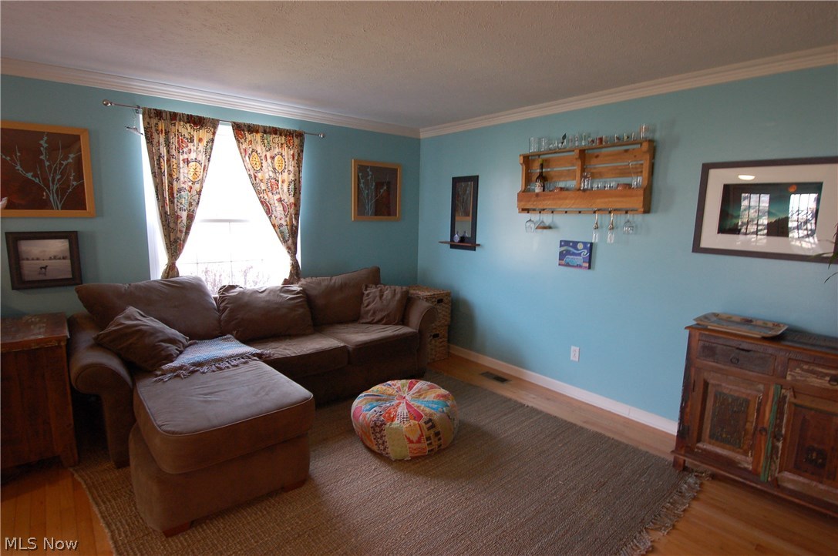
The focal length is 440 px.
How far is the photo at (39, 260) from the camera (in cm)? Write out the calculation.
Edges: (8, 260), (80, 260)
Actual size ≈ 47.6 cm
Size in pixels = 80 - 8 = 72 px
Depth = focal length · actual size / size in pixels = 440 · 47.6 / 72 = 290.9 cm
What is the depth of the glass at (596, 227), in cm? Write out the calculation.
Edges: (596, 212), (595, 243)
Actual size ≈ 22.2 cm
Size in pixels = √((596 - 595)² + (243 - 212)²) = 31 px
Depth = focal length · actual size / size in pixels = 440 · 22.2 / 31 = 315.1 cm
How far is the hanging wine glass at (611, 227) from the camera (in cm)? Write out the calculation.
Edges: (611, 211), (610, 243)
Actual size ≈ 22.9 cm
Size in pixels = √((611 - 610)² + (243 - 211)²) = 32 px
Depth = focal length · actual size / size in pixels = 440 · 22.9 / 32 = 314.9 cm
